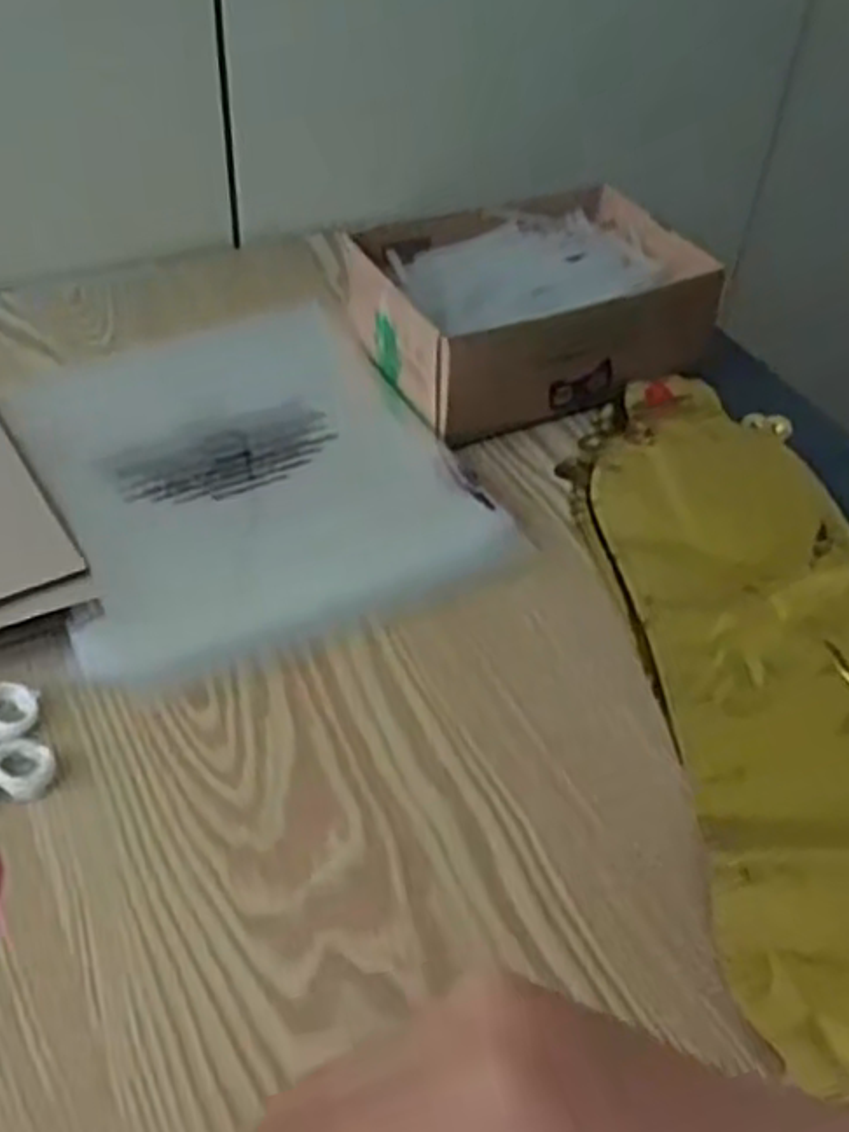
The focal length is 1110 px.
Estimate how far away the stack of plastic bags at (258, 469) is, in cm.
56.6
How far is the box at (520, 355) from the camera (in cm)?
63.9
